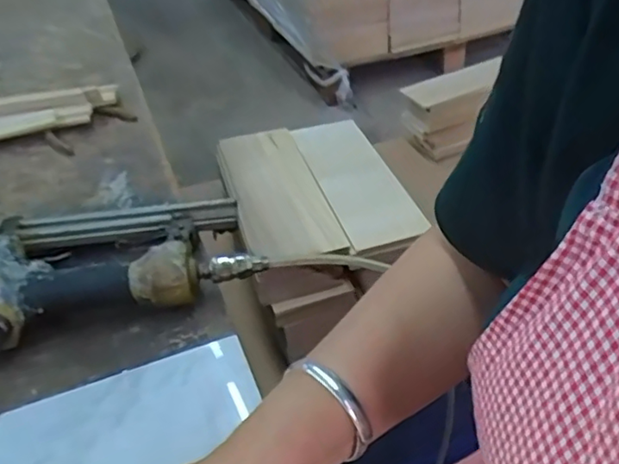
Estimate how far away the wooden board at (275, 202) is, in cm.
77.9
